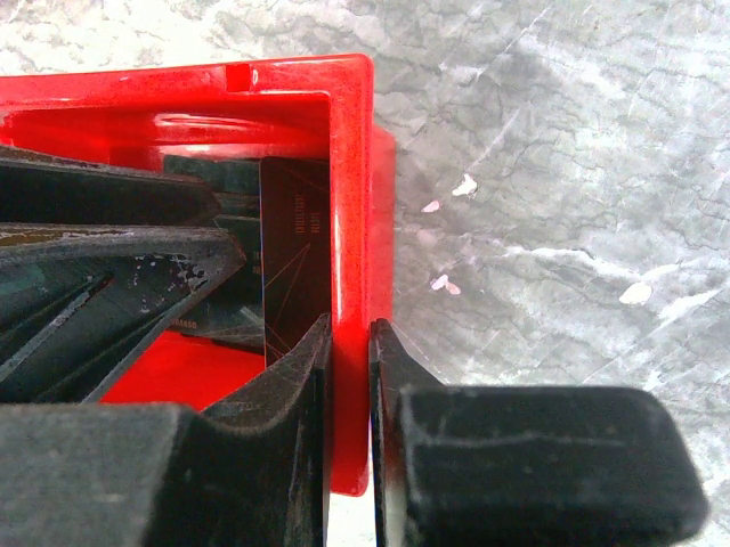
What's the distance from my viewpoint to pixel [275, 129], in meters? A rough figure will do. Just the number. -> 0.16
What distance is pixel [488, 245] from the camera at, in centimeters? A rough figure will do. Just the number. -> 18
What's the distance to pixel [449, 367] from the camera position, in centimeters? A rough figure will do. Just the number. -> 19
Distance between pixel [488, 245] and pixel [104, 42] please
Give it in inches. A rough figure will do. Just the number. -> 8
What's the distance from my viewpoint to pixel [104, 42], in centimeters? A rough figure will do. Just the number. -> 21
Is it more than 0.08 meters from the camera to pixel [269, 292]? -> yes
